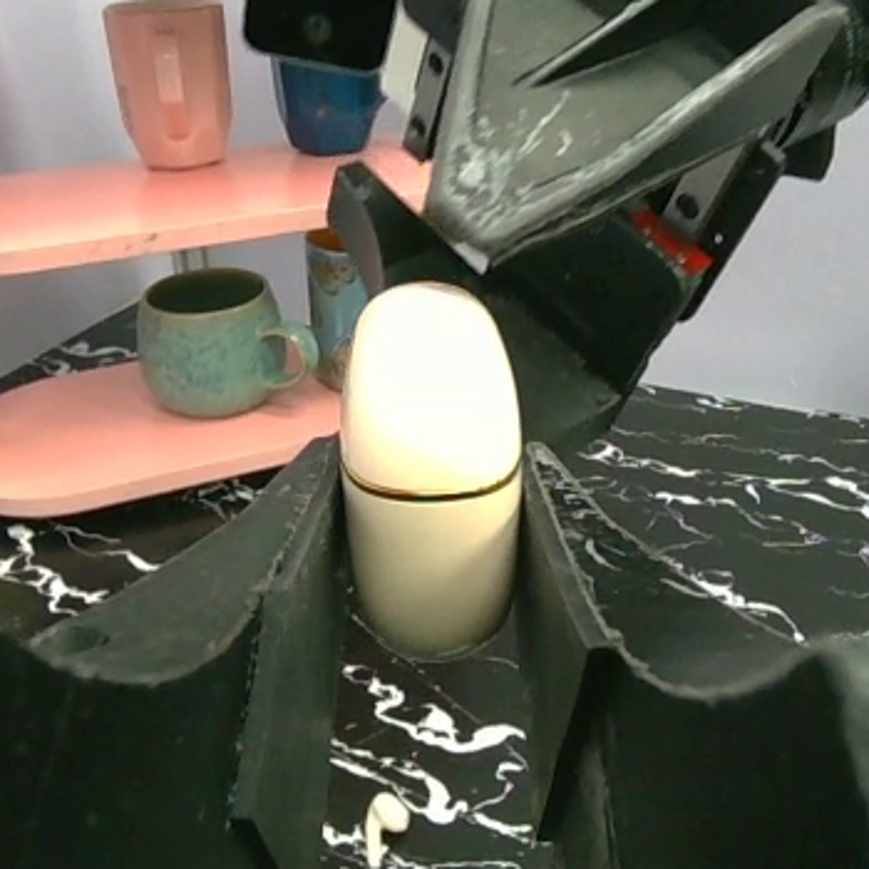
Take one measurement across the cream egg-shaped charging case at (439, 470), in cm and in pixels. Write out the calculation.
Real span ≈ 2.1 cm
Endpoints: (343, 470), (520, 470)
Span in pixels = 520 - 343 = 177 px
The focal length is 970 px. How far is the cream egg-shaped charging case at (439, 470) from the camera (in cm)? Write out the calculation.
Distance from the camera = focal length × real span / span in pixels = 970 × 2.1 / 177 = 11.5 cm
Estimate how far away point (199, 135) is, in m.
0.682
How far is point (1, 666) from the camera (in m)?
0.040
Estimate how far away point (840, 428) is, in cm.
73.3
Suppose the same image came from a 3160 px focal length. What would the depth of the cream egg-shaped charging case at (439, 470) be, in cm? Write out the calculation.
Distance from the camera = focal length × real span / span in pixels = 3160 × 2.1 / 177 = 37.5 cm
